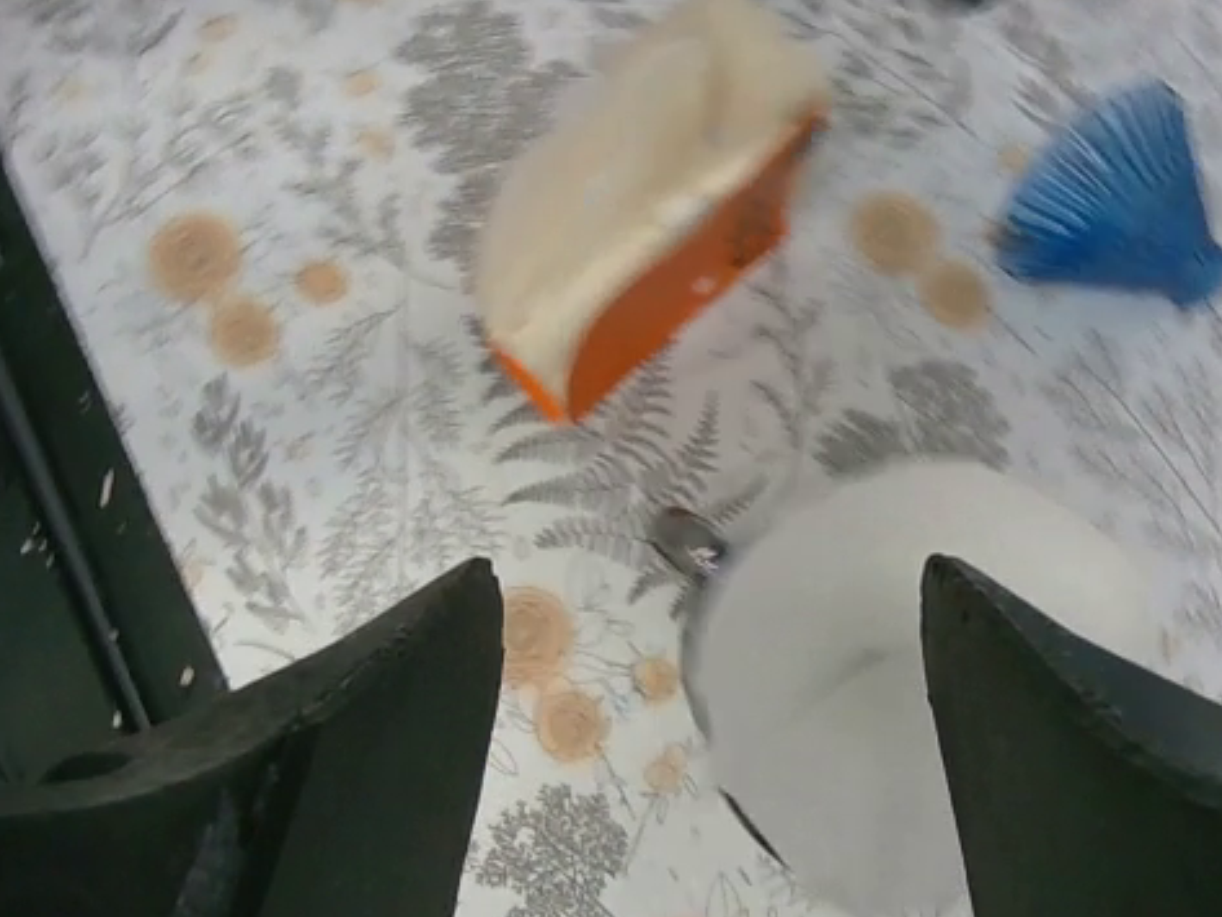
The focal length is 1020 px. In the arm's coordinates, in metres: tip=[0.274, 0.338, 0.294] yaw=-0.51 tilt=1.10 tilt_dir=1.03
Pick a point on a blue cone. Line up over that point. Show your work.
Blue cone: at (1107, 210)
Spot straight below the gripper: (681, 650)
Gap right in the picture ≈ 0.188 m
Gap up in the picture ≈ 0.188 m
Picture right, in the arm's axes = (cos(yaw), sin(yaw)) = (cos(-0.51), sin(-0.51)) = (0.873, -0.488)
Picture up, in the arm's axes = (-sin(yaw), cos(yaw)) = (0.488, 0.873)
Move = gap right × picture right + gap up × picture up = 0.188 × (0.873, -0.488) + 0.188 × (0.488, 0.873) = (0.256, 0.072) m
Goal = tip + move = (0.274, 0.338) + (0.256, 0.072) = (0.530, 0.410) m
Length of the move = √(0.256² + 0.072²) = 0.266 m
Lined up before the move (within 0.02 m)? 0.266 ≥ 0.02, so no
